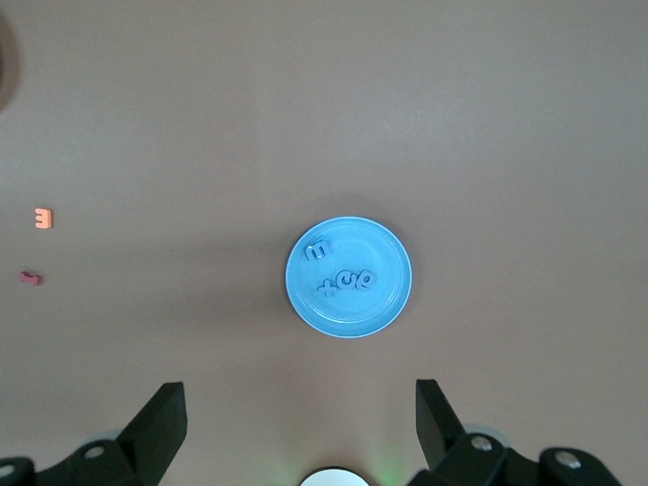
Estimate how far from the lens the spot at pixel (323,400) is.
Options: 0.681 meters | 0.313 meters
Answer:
0.681 meters
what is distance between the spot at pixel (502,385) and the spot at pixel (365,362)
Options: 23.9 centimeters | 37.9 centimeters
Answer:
23.9 centimeters
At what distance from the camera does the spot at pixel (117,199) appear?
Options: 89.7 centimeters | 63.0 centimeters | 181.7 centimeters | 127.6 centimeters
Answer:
63.0 centimeters
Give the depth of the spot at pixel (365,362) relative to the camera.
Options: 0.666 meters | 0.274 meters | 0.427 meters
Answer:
0.666 meters
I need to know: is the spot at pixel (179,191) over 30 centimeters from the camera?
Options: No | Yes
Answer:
Yes
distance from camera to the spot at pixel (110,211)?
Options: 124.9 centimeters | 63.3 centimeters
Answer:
63.3 centimeters
